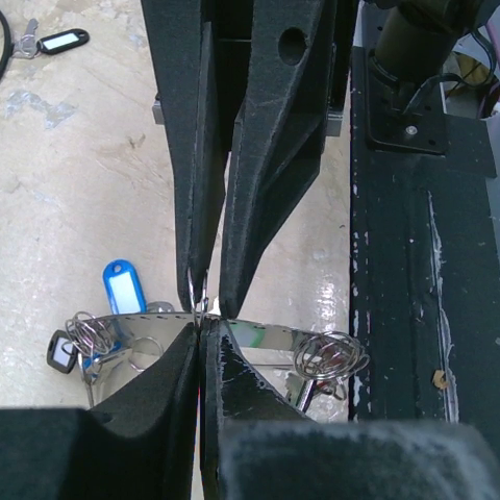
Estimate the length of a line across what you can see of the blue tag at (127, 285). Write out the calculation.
Actual span: about 2.3 cm
Edges: (106, 291), (140, 283)
Span in pixels = sqrt((140 - 106)^2 + (291 - 283)^2) = 35 px
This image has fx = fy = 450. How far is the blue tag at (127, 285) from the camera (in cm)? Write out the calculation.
Depth = focal length * actual span / span in pixels = 450 * 2.3 / 35 = 29.6 cm
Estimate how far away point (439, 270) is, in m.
0.33
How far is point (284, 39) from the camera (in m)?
0.12
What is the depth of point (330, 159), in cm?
37.5
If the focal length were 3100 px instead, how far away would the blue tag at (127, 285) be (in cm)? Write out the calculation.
Depth = focal length * actual span / span in pixels = 3100 * 2.3 / 35 = 203.7 cm
